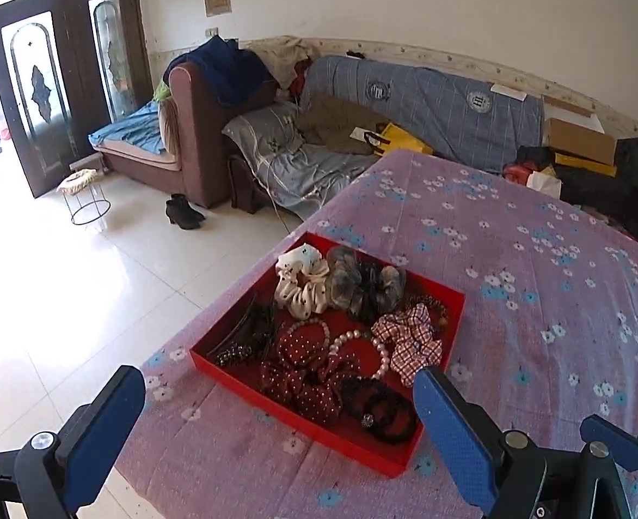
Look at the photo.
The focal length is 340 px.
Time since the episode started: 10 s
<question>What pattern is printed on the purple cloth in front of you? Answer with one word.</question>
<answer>Floral</answer>
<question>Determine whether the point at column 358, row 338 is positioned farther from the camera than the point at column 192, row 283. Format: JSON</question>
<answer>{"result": false}</answer>
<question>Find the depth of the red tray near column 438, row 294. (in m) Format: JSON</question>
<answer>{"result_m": 0.40}</answer>
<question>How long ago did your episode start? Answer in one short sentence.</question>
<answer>The episode started 10 s ago.</answer>
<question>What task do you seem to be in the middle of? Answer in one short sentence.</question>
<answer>I seem to be sorting or picking up hair accessories at a cloth-covered table.</answer>
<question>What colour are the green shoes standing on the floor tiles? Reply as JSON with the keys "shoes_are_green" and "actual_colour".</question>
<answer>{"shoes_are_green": false, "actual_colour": "black"}</answer>
